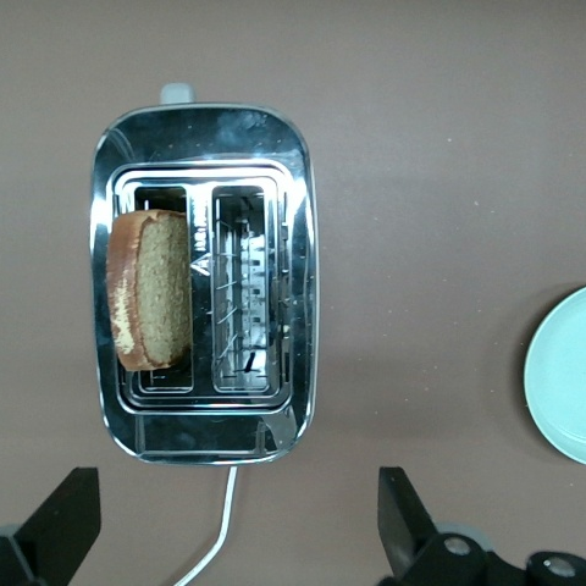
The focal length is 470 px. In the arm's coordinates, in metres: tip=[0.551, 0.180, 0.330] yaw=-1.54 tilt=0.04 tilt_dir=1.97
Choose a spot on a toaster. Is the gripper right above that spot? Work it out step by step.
Toaster: pixel (221, 164)
Going straight down, the gripper lands at: (263, 364)
Offset right in the picture ≈ -0.025 m
Offset up in the picture ≈ 0.135 m
Picture right, in the arm's axes = (cos(yaw), sin(yaw)) = (cos(-1.54), sin(-1.54)) = (0.031, -1.000)
Picture up, in the arm's axes = (-sin(yaw), cos(yaw)) = (1.000, 0.031)
Move = offset right · picture right + offset up · picture up = -0.025 · (0.031, -1.000) + 0.135 · (1.000, 0.031) = (0.134, 0.029) m
New position = tip + move = (0.551, 0.180) + (0.134, 0.029) = (0.685, 0.209) m
Distance to move = √(0.134² + 0.029²) = 0.137 m
Lined up (within 0.02 m)? 0.137 ≥ 0.02, so no
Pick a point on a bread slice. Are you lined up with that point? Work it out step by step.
Bread slice: pixel (148, 256)
Going straight down, the gripper lands at: (263, 364)
Offset right in the picture ≈ -0.069 m
Offset up in the picture ≈ 0.075 m
Picture right, in the arm's axes = (cos(yaw), sin(yaw)) = (cos(-1.54), sin(-1.54)) = (0.031, -1.000)
Picture up, in the arm's axes = (-sin(yaw), cos(yaw)) = (1.000, 0.031)
Move = offset right · picture right + offset up · picture up = -0.069 · (0.031, -1.000) + 0.075 · (1.000, 0.031) = (0.073, 0.071) m
New position = tip + move = (0.551, 0.180) + (0.073, 0.071) = (0.624, 0.251) m
Distance to move = √(0.073² + 0.071²) = 0.102 m
Lined up (within 0.02 m)? 0.102 ≥ 0.02, so no
